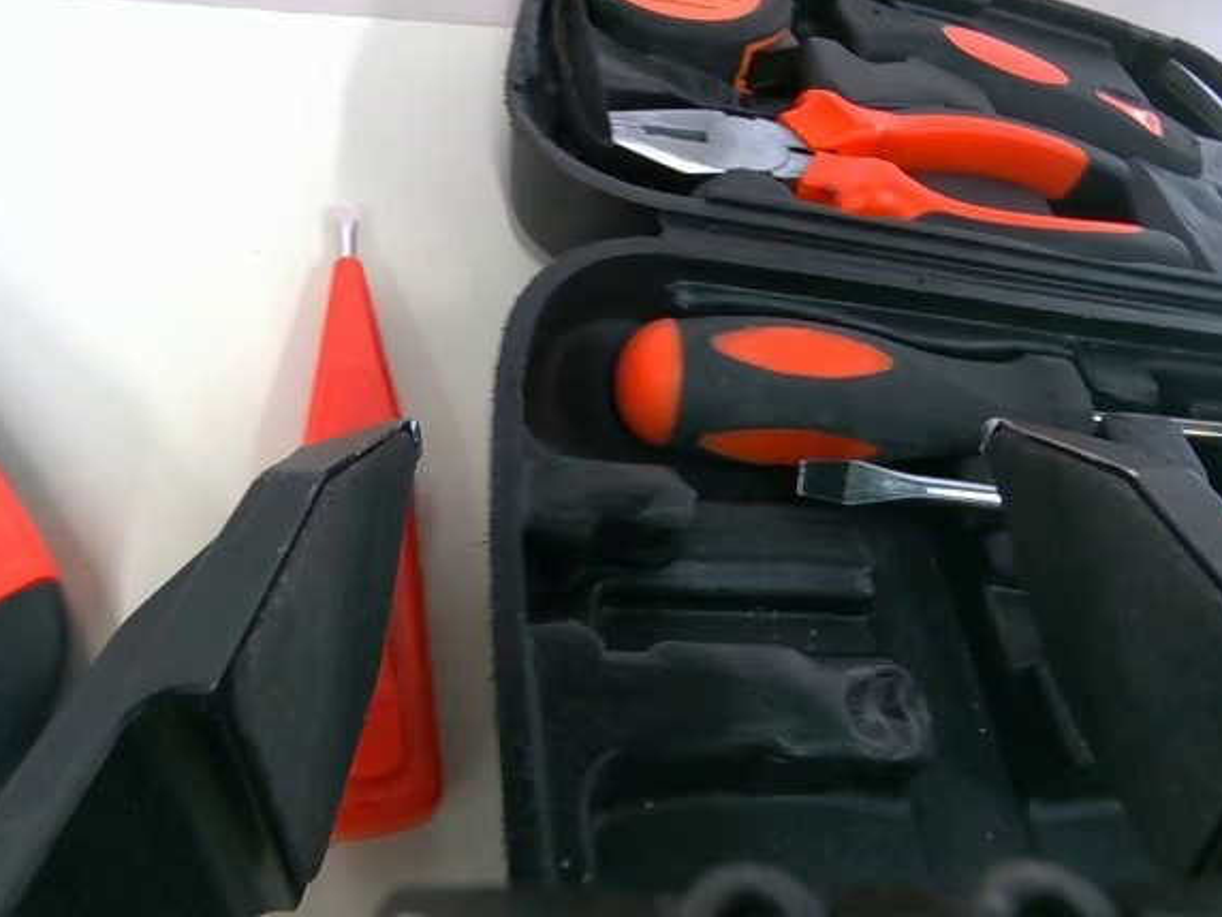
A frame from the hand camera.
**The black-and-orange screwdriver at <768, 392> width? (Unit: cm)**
About 2 cm.

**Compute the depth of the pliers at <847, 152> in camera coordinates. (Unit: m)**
Roughly 0.19 m.

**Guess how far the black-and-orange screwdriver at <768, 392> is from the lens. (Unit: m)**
The black-and-orange screwdriver at <768, 392> sits about 0.14 m away.

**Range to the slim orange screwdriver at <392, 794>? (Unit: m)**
I'd say 0.11 m.

